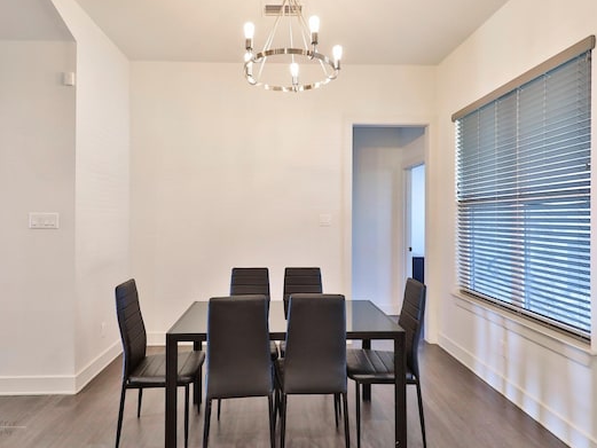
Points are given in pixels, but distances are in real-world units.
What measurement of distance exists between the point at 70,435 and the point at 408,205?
14.7ft

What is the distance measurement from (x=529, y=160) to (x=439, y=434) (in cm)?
193

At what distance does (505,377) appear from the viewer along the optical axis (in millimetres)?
2951

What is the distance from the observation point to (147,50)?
150 inches

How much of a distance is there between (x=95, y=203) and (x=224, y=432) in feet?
7.10

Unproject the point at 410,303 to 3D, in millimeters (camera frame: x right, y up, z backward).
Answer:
(743, -522, -2550)

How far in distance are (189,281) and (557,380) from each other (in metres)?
3.28

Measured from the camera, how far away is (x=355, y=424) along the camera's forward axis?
2.54m

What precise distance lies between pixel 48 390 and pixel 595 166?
13.1 feet

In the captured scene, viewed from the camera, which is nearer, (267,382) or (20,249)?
(267,382)

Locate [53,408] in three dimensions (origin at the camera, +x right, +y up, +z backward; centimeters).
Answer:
(-176, -132, -273)

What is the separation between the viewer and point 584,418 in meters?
2.21

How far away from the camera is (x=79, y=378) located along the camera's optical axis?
9.92 feet

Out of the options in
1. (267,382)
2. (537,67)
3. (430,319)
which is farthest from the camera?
(430,319)

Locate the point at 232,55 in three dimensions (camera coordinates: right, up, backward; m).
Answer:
(-0.68, 1.74, -3.88)

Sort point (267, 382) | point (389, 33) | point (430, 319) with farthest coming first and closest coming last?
point (430, 319) > point (389, 33) > point (267, 382)

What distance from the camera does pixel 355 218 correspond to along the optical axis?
5361 mm

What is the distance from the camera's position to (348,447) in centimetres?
202

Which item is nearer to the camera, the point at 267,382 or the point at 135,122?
the point at 267,382

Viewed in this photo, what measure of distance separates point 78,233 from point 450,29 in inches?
142

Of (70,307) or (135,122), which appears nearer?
(70,307)

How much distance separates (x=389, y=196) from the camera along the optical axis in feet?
17.7

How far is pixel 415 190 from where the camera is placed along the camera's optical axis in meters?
5.87
